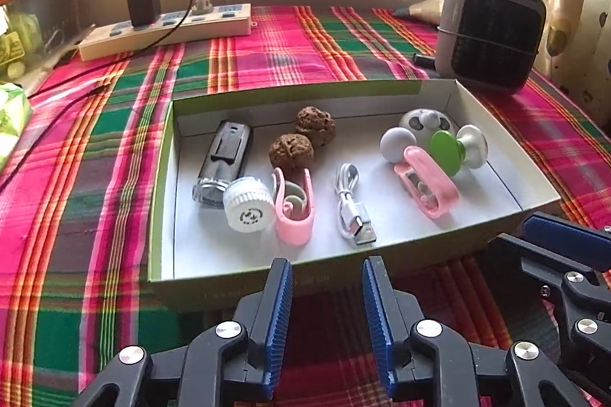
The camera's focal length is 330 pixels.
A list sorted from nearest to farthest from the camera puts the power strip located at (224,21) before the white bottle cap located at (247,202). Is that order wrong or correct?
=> Wrong.
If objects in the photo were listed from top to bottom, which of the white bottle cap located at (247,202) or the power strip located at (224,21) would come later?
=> The white bottle cap.
